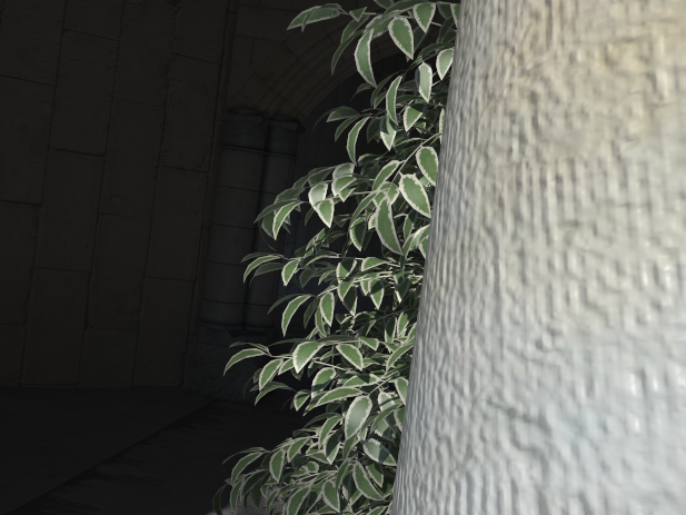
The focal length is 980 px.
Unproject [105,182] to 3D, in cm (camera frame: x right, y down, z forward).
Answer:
(-139, -44, 584)

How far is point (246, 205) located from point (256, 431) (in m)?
1.42

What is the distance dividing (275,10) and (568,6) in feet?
19.6

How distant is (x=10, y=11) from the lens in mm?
5462

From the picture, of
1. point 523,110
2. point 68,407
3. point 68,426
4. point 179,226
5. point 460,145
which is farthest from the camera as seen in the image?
point 179,226

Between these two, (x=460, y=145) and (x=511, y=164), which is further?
(x=460, y=145)

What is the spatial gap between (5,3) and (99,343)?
198cm

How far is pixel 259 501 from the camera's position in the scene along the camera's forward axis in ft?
5.26

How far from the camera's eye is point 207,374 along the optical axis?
6.03m

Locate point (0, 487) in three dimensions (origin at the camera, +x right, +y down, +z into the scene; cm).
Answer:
(-131, 88, 386)

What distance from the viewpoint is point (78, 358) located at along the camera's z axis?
19.3ft

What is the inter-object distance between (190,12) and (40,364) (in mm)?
2254

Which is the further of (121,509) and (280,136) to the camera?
(280,136)

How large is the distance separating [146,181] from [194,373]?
3.90 ft

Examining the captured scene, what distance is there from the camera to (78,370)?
5.88 meters

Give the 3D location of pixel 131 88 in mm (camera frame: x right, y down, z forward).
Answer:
(-1238, -994, 5863)

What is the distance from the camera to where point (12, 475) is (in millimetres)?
4035

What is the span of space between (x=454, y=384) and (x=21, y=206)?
5.68 meters

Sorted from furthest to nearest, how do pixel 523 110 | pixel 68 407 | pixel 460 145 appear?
pixel 68 407 > pixel 460 145 > pixel 523 110

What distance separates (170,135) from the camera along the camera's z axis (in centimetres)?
602

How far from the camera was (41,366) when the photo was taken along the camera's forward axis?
18.9 feet

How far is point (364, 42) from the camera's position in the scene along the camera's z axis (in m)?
1.21

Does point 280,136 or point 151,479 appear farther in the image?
point 280,136
